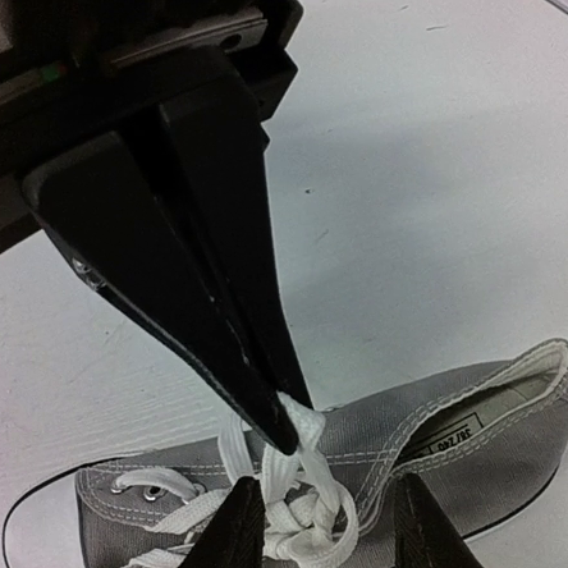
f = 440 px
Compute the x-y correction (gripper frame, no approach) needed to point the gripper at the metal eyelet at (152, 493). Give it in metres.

Left 0.068 metres, then down 0.049 metres

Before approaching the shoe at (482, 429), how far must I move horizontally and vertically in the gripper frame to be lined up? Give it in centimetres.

Right 5.1 centimetres, then down 2.5 centimetres

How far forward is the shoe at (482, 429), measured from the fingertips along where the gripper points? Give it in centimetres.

4.0 centimetres

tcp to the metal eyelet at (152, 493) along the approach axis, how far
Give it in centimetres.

2.8 centimetres

